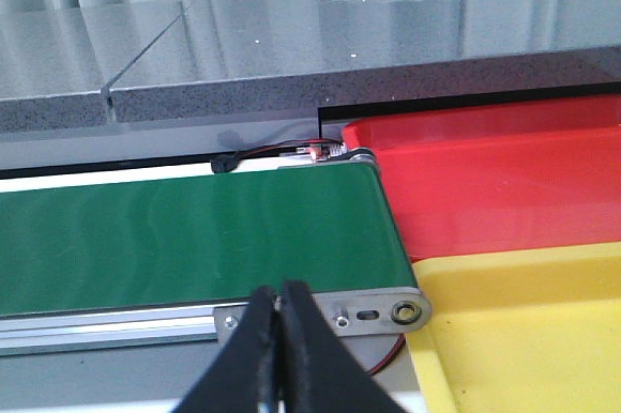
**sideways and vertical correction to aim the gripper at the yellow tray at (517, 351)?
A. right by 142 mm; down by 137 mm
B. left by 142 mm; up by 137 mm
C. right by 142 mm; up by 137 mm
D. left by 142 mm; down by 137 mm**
A

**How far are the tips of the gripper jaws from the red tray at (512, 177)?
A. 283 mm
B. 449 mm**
B

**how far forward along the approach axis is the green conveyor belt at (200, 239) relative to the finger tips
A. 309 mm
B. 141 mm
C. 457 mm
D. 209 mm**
D

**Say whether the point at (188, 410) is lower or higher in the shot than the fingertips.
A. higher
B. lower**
B

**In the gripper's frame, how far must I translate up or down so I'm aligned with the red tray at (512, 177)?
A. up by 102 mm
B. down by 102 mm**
B

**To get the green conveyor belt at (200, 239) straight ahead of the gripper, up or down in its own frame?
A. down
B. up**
A

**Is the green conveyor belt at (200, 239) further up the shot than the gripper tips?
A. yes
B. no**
A

